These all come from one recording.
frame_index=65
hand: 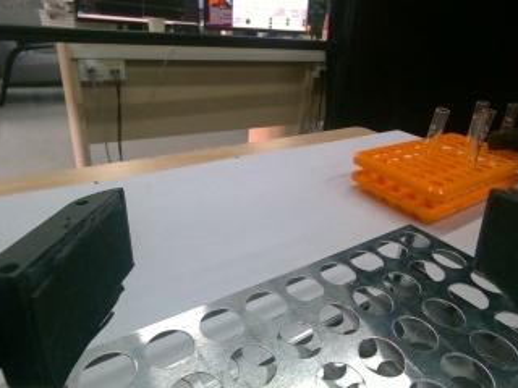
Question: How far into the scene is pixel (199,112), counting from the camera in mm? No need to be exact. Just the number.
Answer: 1732

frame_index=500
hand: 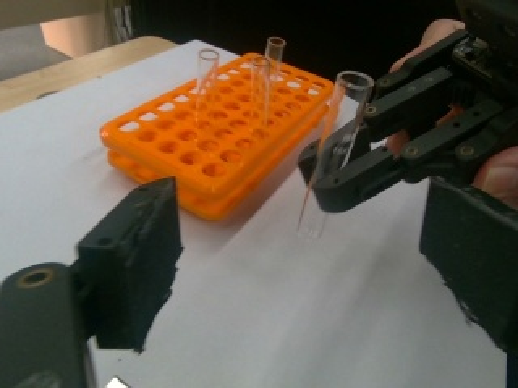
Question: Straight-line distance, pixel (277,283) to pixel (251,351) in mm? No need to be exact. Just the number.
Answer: 54

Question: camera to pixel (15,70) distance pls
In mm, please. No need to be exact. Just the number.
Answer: 1752

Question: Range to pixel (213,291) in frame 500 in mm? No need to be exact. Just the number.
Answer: 247

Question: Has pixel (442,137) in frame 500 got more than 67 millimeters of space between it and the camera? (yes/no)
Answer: Yes

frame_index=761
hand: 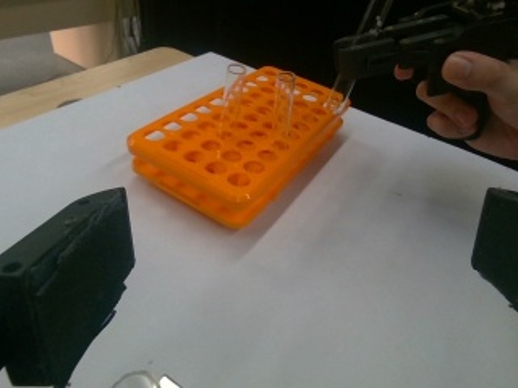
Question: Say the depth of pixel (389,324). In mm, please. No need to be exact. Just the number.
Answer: 254

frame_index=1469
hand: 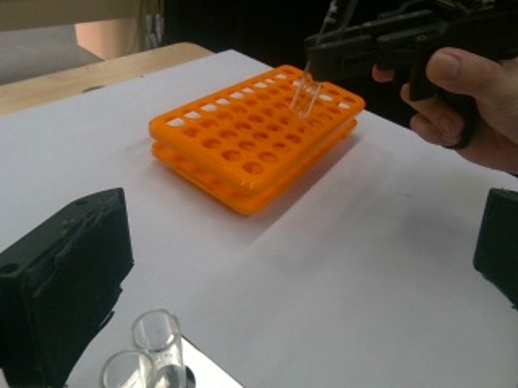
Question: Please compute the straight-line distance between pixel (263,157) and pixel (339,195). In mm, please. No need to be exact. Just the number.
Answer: 99

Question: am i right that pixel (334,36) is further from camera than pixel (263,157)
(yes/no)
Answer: No

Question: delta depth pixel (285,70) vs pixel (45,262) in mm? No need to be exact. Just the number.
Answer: 402

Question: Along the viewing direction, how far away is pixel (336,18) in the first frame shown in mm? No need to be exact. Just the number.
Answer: 1525

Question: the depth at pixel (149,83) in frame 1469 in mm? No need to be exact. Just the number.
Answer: 471

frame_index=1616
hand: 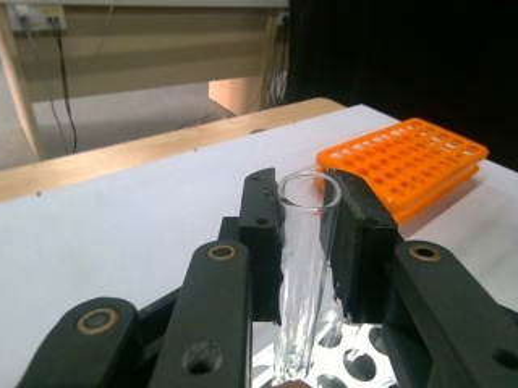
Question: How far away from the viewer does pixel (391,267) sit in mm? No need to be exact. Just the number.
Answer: 76

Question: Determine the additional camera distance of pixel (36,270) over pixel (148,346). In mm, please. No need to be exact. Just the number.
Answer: 237

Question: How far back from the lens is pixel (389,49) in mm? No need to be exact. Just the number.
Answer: 1307

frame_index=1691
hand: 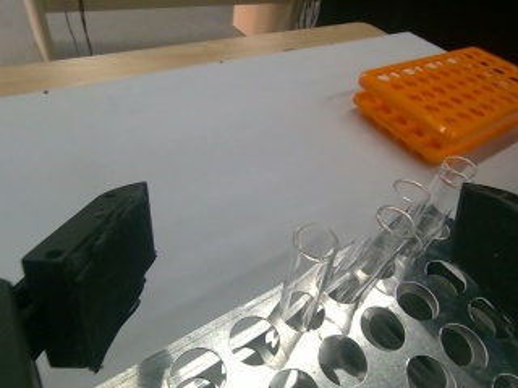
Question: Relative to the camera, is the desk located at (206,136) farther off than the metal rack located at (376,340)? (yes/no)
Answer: Yes

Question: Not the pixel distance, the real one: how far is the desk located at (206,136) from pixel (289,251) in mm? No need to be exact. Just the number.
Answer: 144

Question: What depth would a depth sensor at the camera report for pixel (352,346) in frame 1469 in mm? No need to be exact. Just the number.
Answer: 238

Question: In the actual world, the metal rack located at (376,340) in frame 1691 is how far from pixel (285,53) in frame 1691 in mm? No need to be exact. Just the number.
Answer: 439

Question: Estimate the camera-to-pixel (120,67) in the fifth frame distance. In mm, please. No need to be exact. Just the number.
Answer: 1516

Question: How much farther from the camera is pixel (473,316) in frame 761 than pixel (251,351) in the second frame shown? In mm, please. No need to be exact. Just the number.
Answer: 48

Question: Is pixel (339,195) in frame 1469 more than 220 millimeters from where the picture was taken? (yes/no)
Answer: Yes

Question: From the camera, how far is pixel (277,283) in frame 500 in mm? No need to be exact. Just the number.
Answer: 259

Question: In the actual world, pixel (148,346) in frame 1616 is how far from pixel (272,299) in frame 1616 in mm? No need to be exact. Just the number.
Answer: 32

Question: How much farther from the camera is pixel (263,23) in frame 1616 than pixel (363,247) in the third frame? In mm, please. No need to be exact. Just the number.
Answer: 1505

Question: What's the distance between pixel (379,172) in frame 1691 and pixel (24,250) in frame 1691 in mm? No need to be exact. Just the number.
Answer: 291

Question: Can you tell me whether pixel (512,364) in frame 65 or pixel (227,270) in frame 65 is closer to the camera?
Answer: pixel (512,364) in frame 65

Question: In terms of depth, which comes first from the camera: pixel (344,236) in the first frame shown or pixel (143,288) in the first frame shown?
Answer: pixel (143,288) in the first frame shown

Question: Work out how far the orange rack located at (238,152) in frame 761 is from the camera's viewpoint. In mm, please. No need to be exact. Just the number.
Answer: 305

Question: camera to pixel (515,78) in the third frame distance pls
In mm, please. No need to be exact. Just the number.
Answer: 242

